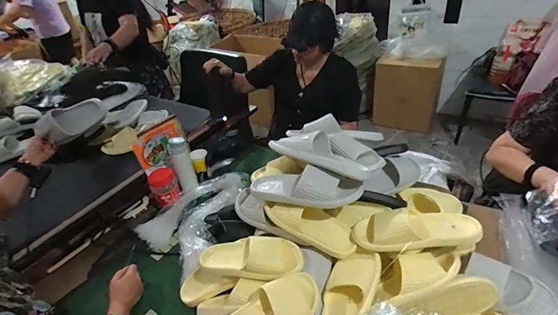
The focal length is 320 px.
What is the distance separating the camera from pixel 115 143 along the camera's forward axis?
131.6cm

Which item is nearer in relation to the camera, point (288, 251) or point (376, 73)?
point (288, 251)

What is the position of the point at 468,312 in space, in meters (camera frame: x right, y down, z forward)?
(0.390, 0.320, 0.668)

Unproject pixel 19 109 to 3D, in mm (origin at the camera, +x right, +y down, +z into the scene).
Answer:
(-1126, -210, 1408)

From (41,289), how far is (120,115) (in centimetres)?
66.9

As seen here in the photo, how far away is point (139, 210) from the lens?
1047mm

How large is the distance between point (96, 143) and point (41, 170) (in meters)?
0.28

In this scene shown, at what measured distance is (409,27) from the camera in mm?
2111

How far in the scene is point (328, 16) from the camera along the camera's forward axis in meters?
1.21

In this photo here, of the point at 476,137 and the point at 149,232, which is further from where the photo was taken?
the point at 476,137

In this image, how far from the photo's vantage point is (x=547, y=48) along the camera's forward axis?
165.1 centimetres

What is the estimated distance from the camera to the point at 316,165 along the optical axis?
74.8 centimetres

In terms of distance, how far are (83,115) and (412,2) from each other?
6.674 ft

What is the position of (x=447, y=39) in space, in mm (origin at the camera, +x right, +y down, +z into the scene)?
(1109, -773, 2131)

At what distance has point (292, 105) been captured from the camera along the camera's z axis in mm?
1442

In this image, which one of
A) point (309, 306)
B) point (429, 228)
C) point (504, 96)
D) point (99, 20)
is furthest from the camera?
point (504, 96)

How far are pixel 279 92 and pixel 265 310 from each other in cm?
101.9

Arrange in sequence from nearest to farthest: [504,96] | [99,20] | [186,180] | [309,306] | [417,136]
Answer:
[309,306], [186,180], [99,20], [504,96], [417,136]

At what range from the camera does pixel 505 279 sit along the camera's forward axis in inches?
27.30

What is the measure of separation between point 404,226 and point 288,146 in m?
0.31

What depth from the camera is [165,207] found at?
3.540 feet

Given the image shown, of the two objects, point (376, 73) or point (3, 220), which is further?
point (376, 73)

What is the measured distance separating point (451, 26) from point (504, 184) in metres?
1.44
